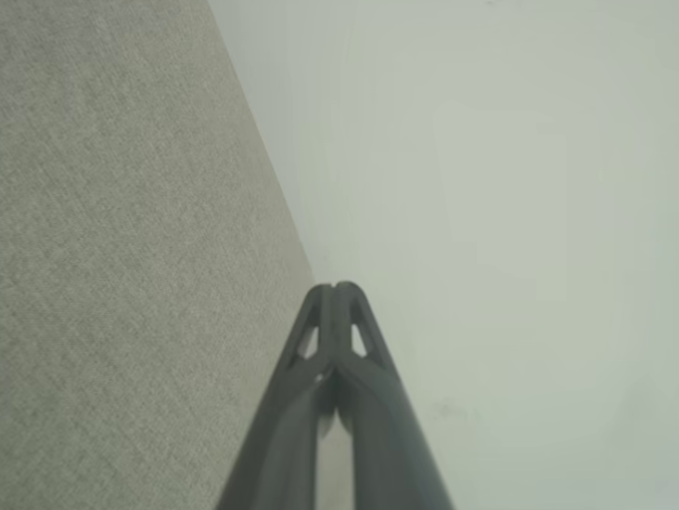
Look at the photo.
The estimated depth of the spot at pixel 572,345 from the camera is thirty-one inches.
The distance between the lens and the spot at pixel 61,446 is seven inches.
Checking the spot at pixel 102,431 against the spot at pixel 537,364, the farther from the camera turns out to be the spot at pixel 537,364.
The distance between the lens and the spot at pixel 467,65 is twenty-two inches.
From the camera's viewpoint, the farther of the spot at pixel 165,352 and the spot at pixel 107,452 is the spot at pixel 165,352.
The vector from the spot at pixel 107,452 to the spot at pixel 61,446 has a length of one inch.
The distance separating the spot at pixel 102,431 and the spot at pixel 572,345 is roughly thirty-two inches.
